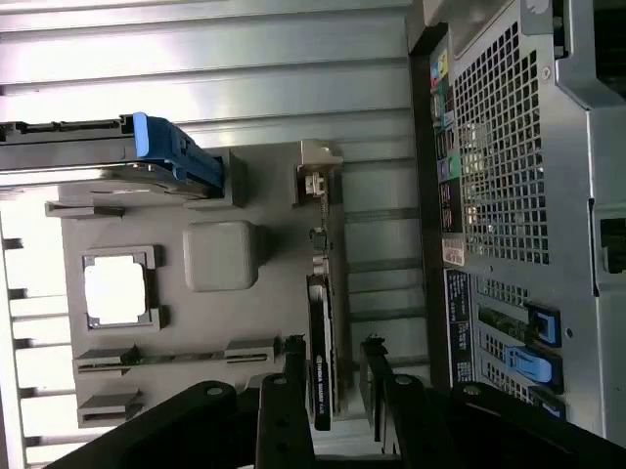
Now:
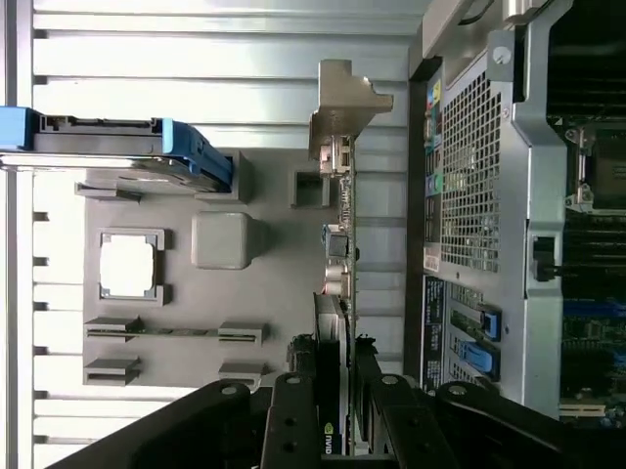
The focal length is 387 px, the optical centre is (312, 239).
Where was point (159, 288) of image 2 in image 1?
[154, 311]
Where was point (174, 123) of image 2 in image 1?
[148, 119]
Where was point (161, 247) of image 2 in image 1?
[152, 266]
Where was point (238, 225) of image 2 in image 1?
[238, 234]
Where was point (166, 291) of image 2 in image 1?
[162, 314]
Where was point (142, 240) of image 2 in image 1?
[129, 260]
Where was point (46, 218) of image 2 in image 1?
[19, 245]
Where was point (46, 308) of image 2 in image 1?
[29, 345]
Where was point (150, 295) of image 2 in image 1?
[144, 320]
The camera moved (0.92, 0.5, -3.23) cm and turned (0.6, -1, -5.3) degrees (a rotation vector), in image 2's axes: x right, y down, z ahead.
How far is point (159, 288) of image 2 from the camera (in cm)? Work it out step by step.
Match in image 1: (154, 311)
Lens distortion: small
Without the rotation = (154, 311) rotated by (-0.6, 1, 5.3) degrees = (155, 300)
Shift in y = 300 - 288 = 12 px
Pixels from centre = 300 - 239 = 61 px
Depth = (focal length * move down - pixels from centre * move ahead) / shift = (387 * 0.5 - 61 * (-3.23)) / 12 = (193.5 - (-197.03)) / 12 = 390.53 / 12 = 32.5 cm
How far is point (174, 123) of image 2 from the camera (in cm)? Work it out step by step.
Match in image 1: (148, 119)
Lens distortion: small
Without the rotation = (148, 119) rotated by (-0.6, 1, 5.3) degrees = (168, 110)
Shift in y = 110 - 123 = -13 px
Pixels from centre = 110 - 239 = -129 px
Depth = (focal length * move down - pixels from centre * move ahead) / shift = (387 * 0.5 - (-129) * (-3.23)) / (-13) = (193.5 - 416.67) / (-13) = -223.17 / (-13) = 17.2 cm
